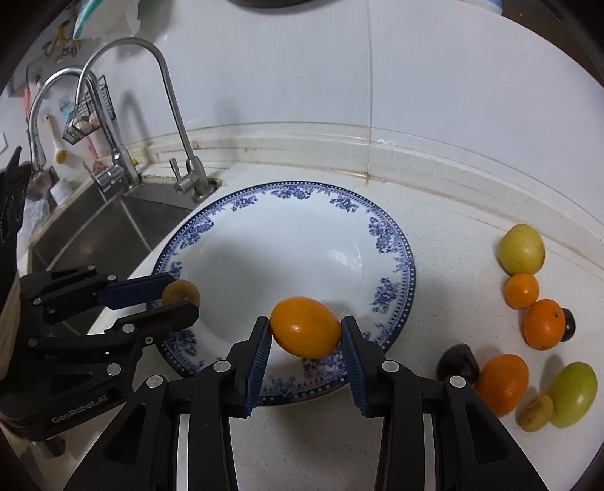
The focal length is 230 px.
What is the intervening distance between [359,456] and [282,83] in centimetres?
36.4

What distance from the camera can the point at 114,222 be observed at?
12.48 inches

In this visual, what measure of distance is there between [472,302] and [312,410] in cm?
14.0

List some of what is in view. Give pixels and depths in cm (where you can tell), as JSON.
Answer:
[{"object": "brownish-yellow fruit", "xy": [180, 292], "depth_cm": 13.2}, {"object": "orange", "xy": [307, 328], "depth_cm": 10.5}, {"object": "small brown fruit", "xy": [534, 412]}, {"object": "yellow-green fruit", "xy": [521, 249]}, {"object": "blue-and-white patterned plate", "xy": [393, 245], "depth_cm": 17.5}, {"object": "green fruit", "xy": [573, 393]}]

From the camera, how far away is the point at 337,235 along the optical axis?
0.197 metres

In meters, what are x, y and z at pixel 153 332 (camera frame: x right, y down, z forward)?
(-0.080, 0.038, 0.099)

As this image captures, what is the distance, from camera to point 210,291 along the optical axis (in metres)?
0.170

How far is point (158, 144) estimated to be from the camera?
400mm

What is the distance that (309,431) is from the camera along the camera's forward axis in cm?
10.3

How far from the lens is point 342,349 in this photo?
0.352ft

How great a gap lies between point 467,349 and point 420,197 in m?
0.187

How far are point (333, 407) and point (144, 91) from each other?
595 mm

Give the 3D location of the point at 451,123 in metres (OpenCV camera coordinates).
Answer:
(0.159, -0.148, 0.185)

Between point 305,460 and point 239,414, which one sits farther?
point 305,460

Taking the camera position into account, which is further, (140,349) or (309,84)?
(309,84)

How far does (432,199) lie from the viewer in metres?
0.235

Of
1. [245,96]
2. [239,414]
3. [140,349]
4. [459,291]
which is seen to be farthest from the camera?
[245,96]

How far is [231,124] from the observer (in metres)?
0.308
